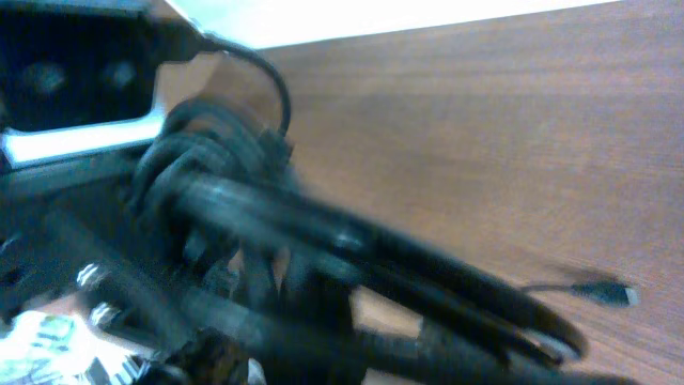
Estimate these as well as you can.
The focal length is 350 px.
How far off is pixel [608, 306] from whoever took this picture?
About 31.4 cm.
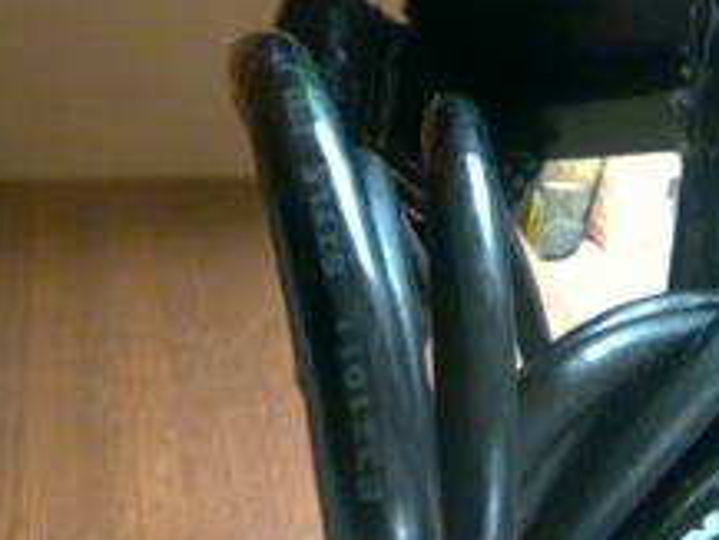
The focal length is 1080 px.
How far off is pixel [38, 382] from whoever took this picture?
About 62.2 cm.
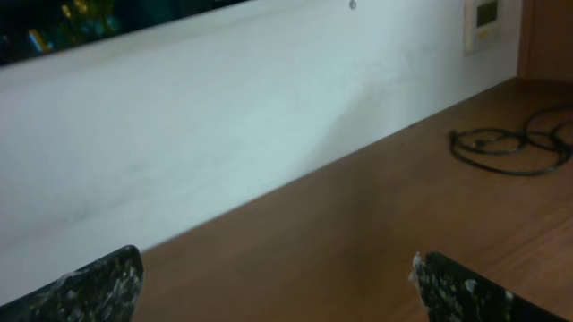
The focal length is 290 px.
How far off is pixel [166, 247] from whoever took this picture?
About 58.9 cm.
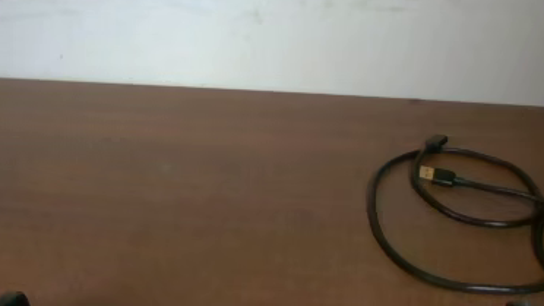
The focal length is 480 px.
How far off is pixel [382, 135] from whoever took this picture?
About 52.6 cm.
